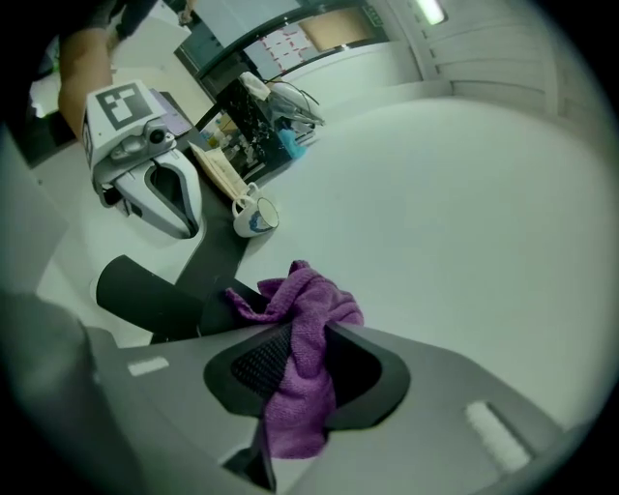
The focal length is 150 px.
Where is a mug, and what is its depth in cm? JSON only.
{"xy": [258, 217], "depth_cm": 30.2}
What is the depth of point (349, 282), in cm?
17.4
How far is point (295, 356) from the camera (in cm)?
8.6
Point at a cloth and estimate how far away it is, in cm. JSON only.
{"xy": [314, 303], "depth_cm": 10.5}
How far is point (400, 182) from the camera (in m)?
0.25
